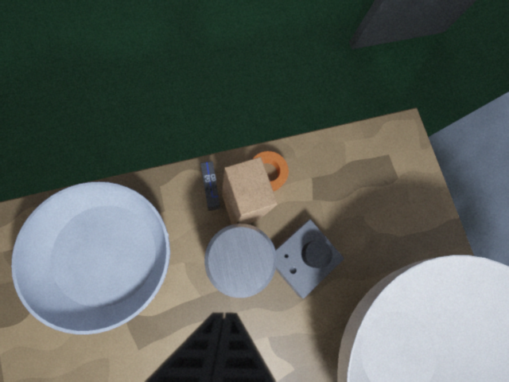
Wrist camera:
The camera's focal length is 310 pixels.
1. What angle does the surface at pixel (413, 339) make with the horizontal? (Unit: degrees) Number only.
0
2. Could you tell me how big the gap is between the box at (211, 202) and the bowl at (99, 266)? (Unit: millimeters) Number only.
57
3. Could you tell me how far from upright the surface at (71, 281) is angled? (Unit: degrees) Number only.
90
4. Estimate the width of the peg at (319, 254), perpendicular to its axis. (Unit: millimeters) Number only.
34
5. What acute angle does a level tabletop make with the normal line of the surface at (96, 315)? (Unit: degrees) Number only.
45
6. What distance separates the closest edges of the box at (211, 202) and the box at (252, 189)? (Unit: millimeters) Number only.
6
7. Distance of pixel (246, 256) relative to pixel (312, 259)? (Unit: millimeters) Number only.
108
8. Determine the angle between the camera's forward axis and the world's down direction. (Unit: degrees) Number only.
14
